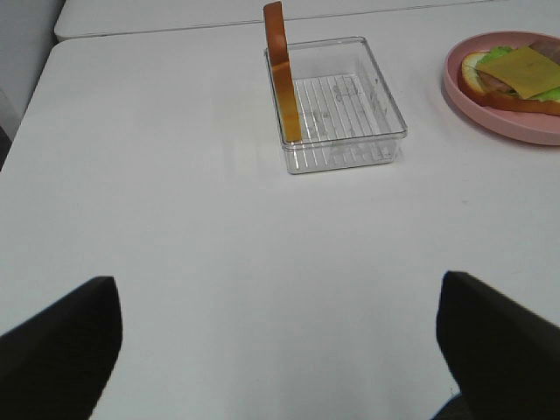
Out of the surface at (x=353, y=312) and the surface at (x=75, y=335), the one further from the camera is the surface at (x=353, y=312).
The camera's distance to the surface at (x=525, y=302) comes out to 37.8 centimeters.
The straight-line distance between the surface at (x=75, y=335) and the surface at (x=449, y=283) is 9.2 centimeters.
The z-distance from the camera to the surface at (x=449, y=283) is 11.4 centimeters.
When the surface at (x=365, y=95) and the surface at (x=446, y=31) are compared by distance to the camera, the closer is the surface at (x=365, y=95).
